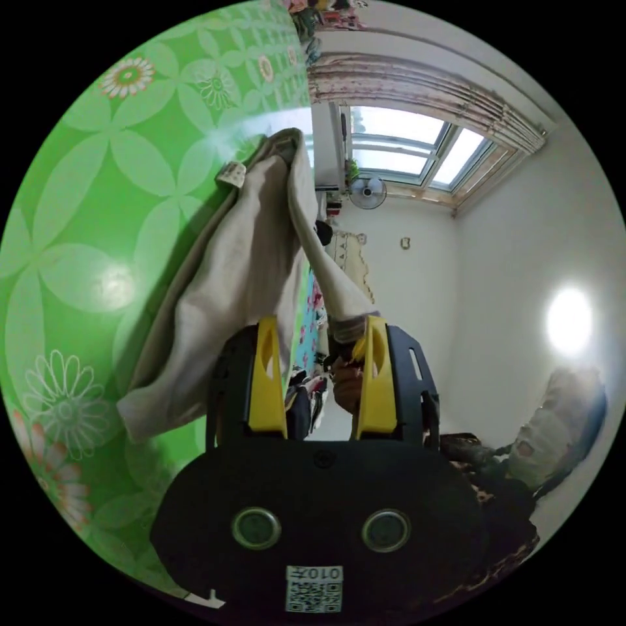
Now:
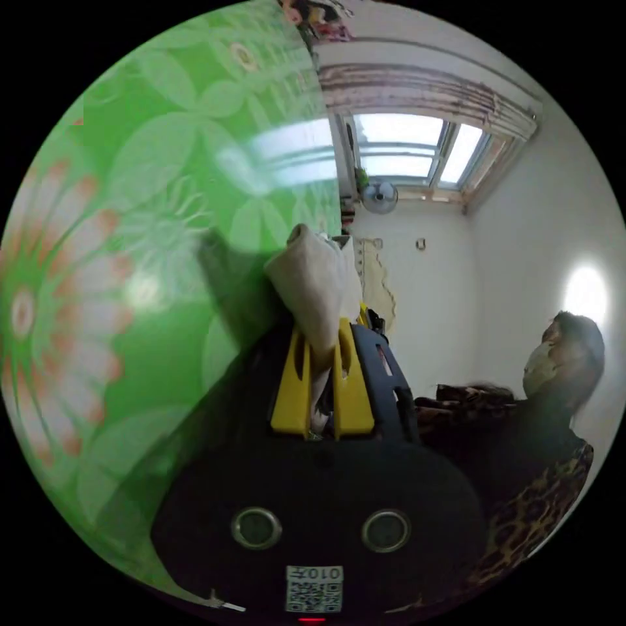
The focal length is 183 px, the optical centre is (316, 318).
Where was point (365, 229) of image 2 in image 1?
[350, 223]
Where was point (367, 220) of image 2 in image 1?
[353, 213]
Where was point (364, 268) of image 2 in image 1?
[346, 263]
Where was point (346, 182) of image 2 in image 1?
[335, 173]
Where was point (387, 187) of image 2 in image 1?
[375, 182]
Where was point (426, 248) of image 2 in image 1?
[411, 247]
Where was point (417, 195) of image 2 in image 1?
[406, 193]
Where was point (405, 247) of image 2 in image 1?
[389, 244]
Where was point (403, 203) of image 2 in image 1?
[391, 199]
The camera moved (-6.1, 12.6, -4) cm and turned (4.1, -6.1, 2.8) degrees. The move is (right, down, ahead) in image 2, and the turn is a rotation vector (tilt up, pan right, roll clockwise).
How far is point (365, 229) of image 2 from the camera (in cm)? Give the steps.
In image 1: (350, 223)
Lens distortion: too large to triangulate
Depth by eye: about 357.2 cm
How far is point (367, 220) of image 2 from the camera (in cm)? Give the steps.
In image 1: (353, 213)
Lens distortion: too large to triangulate
Depth by eye: about 355.2 cm
